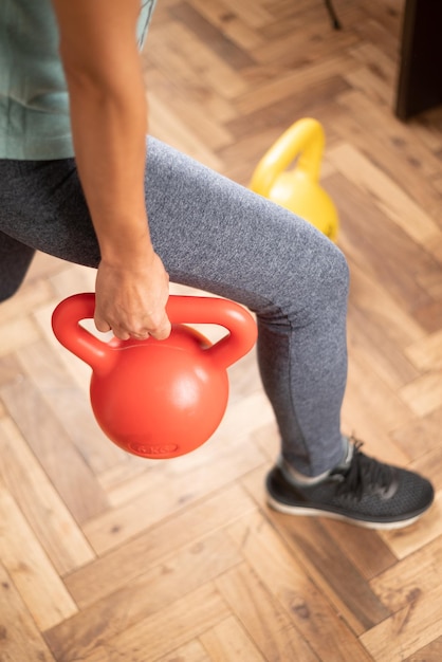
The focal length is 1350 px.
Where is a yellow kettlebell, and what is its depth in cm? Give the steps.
Position in the image: (299, 177)
Edge pixels: (284, 132), (332, 240)
Size in pixels = sqrt((332 - 284)**2 + (240 - 132)**2) = 118 px
Real size ~ 18.1 cm
Depth = focal length * real size / size in pixels = 1350 * 18.1 / 118 = 207.1 cm
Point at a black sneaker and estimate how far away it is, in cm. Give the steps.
Position in the image: (354, 493)
Edge pixels: (268, 491), (433, 495)
Size in pixels = sqrt((433 - 268)**2 + (495 - 491)**2) = 165 px
Real size ~ 22.9 cm
Depth = focal length * real size / size in pixels = 1350 * 22.9 / 165 = 187.4 cm
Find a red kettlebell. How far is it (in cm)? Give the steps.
Position in the image: (160, 373)
Edge pixels: (92, 375), (251, 348)
Size in pixels = sqrt((251 - 92)**2 + (375 - 348)**2) = 161 px
Real size ~ 18.9 cm
Depth = focal length * real size / size in pixels = 1350 * 18.9 / 161 = 158.5 cm
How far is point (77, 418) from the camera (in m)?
2.029
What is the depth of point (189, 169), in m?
1.440
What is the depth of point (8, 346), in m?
2.128
